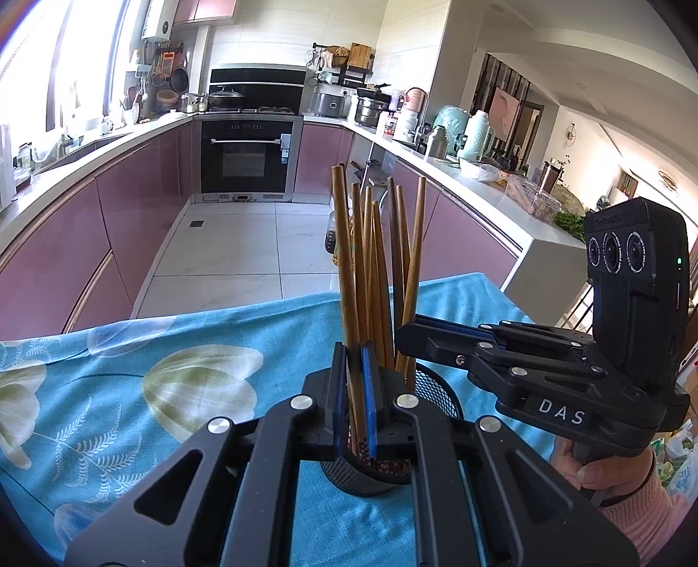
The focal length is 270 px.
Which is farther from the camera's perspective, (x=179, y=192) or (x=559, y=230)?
(x=179, y=192)

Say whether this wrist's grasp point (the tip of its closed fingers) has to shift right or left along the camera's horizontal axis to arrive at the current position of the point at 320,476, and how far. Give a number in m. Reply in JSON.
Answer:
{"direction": "left", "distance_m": 0.026}

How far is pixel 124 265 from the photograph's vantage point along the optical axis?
869 millimetres

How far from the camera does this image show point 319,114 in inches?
78.95

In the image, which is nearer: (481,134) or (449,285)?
(449,285)

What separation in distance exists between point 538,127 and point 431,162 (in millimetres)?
4063

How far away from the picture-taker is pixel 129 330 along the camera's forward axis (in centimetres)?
22.5

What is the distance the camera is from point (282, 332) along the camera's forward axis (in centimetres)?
29.4

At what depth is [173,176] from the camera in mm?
1472

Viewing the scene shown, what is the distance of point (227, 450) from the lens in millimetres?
57

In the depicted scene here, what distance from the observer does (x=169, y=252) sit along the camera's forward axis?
1449mm

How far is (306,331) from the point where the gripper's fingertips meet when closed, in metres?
0.181

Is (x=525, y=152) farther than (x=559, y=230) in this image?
Yes

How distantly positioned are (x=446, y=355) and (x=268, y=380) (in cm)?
19.1

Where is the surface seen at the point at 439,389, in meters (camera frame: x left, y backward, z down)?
(-0.062, -0.172, 0.076)

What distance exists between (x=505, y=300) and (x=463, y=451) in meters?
0.451

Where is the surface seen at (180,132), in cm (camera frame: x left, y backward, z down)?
(122.9, -141.7, -106.7)

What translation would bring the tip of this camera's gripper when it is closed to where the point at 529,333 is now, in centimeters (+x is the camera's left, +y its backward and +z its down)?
(-10.6, -0.2, -0.4)

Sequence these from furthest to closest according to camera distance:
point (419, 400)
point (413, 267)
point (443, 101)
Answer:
point (443, 101)
point (413, 267)
point (419, 400)

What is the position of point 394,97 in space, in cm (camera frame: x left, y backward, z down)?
(-29.9, -155.2, -129.8)

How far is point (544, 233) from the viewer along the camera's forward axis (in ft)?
1.988

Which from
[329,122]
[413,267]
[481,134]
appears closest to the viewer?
[413,267]

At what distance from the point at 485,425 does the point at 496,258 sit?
0.701 metres

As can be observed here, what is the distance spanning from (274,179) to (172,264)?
115.3 centimetres

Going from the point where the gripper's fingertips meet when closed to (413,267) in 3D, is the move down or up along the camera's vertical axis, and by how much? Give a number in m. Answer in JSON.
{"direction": "up", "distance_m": 0.043}

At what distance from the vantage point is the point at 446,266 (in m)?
0.888

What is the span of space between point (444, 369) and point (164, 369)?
12.47 inches
